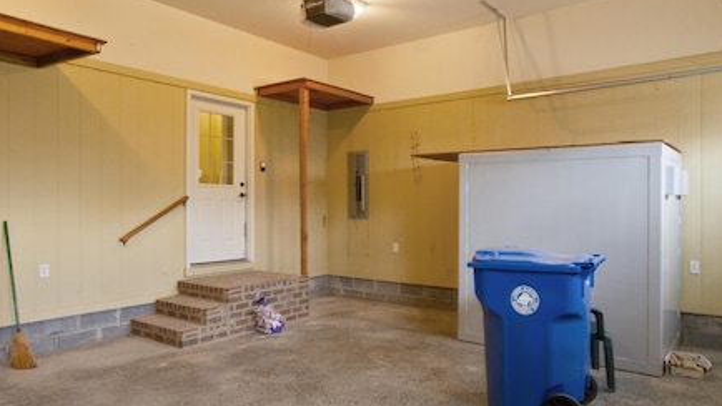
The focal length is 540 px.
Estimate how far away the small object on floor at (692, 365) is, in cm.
420.1
